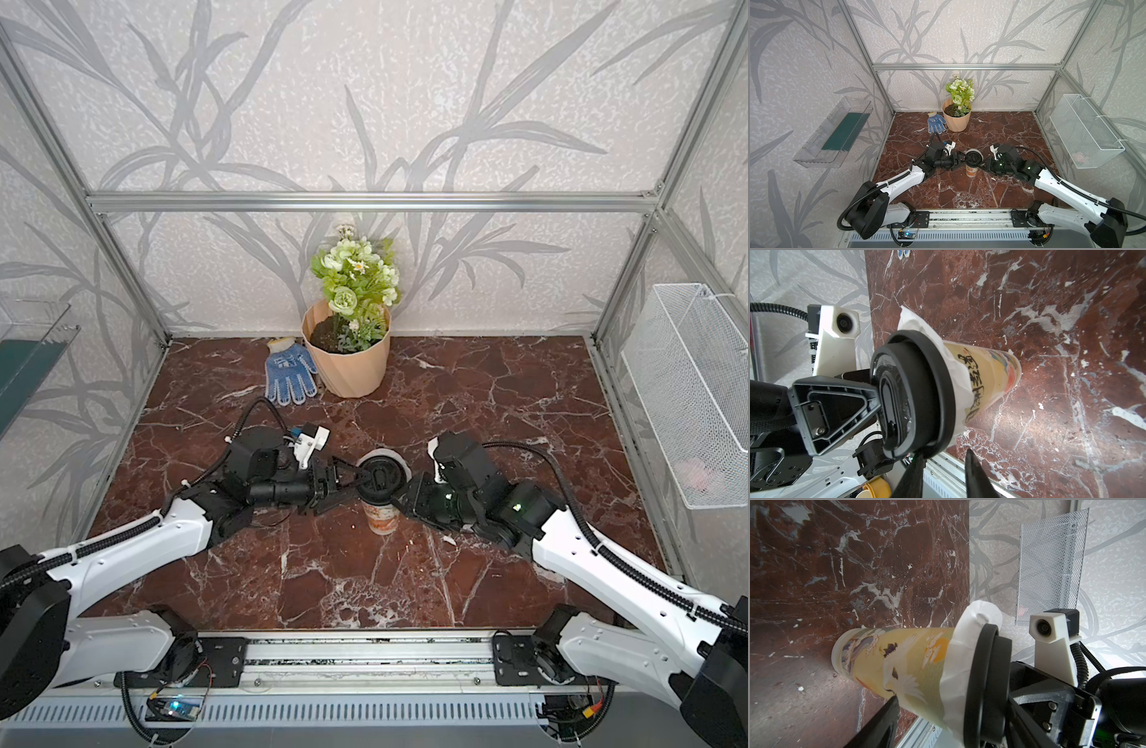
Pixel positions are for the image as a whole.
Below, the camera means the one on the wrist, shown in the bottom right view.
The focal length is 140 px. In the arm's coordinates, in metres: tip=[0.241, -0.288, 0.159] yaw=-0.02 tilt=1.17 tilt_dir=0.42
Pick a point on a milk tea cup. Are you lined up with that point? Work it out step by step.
Milk tea cup: at (912, 663)
Where the gripper would land if lowered straight down: (856, 676)
Gap right in the image ≈ -0.005 m (measured parallel to the ground, though from here the point appears right of the landing spot)
Gap up in the image ≈ 0.024 m
Image right, in the arm's axes = (cos(yaw), sin(yaw)) = (cos(-0.02), sin(-0.02)) = (1.000, -0.020)
Image up, in the arm's axes = (-sin(yaw), cos(yaw)) = (0.020, 1.000)
Move = gap right · image right + gap up · image up = -0.005 · (1.000, -0.020) + 0.024 · (0.020, 1.000) = (-0.005, 0.024) m
New position = tip + move = (0.241, -0.288) + (-0.005, 0.024) = (0.236, -0.264) m
Length of the move = √((-0.005)² + 0.024²) = 0.025 m
Lined up (within 0.02 m)? 0.025 ≥ 0.02, so no
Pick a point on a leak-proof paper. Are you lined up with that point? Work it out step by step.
Leak-proof paper: at (956, 671)
Where the gripper would land if lowered straight down: (856, 676)
Gap right in the image ≈ -0.010 m (measured parallel to the ground, though from here the point appears right of the landing spot)
Gap up in the image ≈ 0.026 m
Image right, in the arm's axes = (cos(yaw), sin(yaw)) = (cos(-0.02), sin(-0.02)) = (1.000, -0.020)
Image up, in the arm's axes = (-sin(yaw), cos(yaw)) = (0.020, 1.000)
Move = gap right · image right + gap up · image up = -0.010 · (1.000, -0.020) + 0.026 · (0.020, 1.000) = (-0.009, 0.026) m
New position = tip + move = (0.241, -0.288) + (-0.009, 0.026) = (0.232, -0.262) m
Length of the move = √((-0.009)² + 0.026²) = 0.028 m
Lined up (within 0.02 m)? 0.028 ≥ 0.02, so no
